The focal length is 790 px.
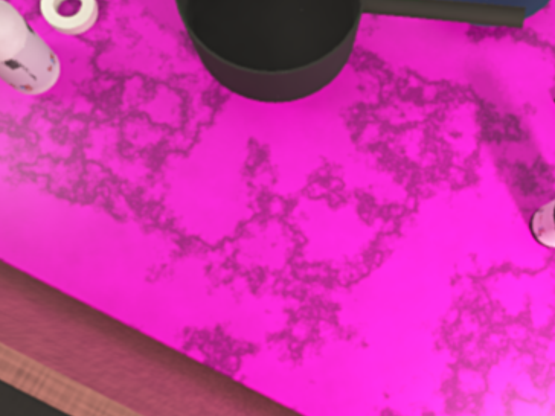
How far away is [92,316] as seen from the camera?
3.221 feet

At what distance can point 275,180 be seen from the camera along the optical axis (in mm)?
911

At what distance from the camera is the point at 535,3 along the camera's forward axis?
914 millimetres

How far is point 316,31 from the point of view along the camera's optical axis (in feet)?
3.058

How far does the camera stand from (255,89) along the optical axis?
873mm

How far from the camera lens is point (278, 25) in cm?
93.4

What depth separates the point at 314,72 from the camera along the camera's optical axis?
838mm

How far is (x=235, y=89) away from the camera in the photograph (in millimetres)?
904

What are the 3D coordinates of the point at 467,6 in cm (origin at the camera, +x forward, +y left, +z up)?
(79.6, -19.5, 20.8)
